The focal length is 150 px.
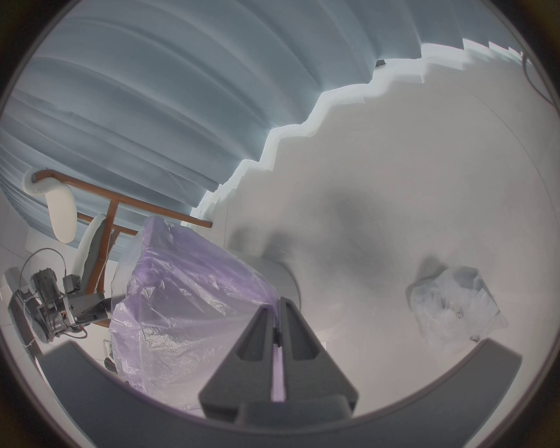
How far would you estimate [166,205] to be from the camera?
2.171 feet

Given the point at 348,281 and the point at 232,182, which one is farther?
the point at 232,182

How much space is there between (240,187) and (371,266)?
18.08 inches

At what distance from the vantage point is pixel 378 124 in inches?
8.86

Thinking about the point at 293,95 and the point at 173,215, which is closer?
the point at 293,95

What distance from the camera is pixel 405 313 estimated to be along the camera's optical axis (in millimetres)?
140

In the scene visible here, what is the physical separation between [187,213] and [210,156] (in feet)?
1.433

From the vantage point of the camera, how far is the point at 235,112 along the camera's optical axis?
0.345 meters

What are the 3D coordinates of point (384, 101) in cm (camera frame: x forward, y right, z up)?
(22.0, 22.0, 25.5)

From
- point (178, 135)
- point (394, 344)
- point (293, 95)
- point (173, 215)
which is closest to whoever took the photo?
point (394, 344)

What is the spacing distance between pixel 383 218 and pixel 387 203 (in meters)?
0.024

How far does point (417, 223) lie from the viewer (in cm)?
16.0

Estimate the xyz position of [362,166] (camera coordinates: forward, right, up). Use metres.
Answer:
(0.235, 0.146, 0.102)

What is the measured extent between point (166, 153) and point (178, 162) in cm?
5.4

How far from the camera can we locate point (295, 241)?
0.297 meters

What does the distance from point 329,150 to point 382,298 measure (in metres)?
0.288

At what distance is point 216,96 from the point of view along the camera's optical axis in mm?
298

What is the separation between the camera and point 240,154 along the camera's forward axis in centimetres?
51.6

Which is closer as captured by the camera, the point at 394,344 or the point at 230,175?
the point at 394,344

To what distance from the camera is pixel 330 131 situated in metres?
0.302

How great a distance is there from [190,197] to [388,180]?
767 mm

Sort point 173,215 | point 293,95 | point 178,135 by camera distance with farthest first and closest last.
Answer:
1. point 173,215
2. point 178,135
3. point 293,95

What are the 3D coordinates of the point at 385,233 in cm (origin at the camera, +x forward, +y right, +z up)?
(18.9, 15.2, -1.3)
